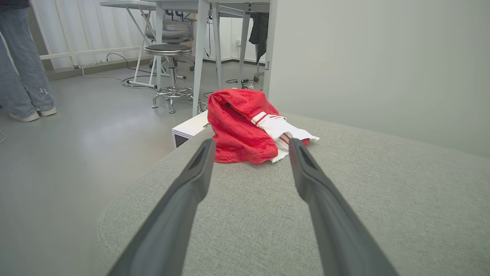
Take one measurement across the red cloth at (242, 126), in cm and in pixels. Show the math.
Actual size ≈ 14.6 cm
Edge pixels: (242, 161), (244, 89)
Size in pixels = √((244 − 242)² + (161 − 89)²) = 72 px
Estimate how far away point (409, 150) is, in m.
0.391
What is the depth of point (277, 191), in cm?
29.0
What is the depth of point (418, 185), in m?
0.294
